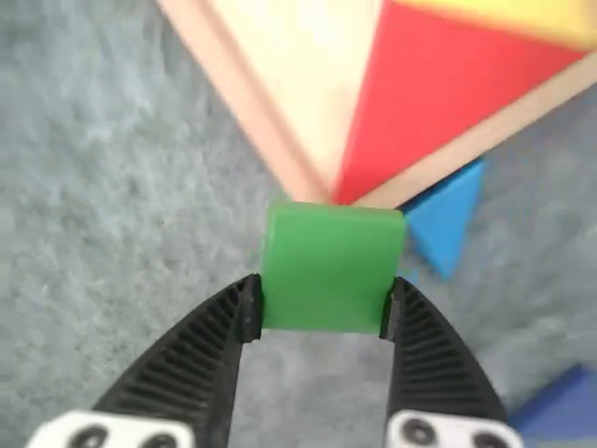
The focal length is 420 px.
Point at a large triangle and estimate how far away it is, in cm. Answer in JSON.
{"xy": [440, 74], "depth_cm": 13.9}
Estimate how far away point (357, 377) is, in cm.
18.5
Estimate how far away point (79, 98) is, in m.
0.146
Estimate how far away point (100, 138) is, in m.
0.151
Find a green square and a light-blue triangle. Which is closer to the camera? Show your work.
Green square: at (330, 257), depth: about 12.3 cm
Light-blue triangle: at (438, 215), depth: about 15.7 cm
Comparison: 12.3 < 15.7
Answer: green square
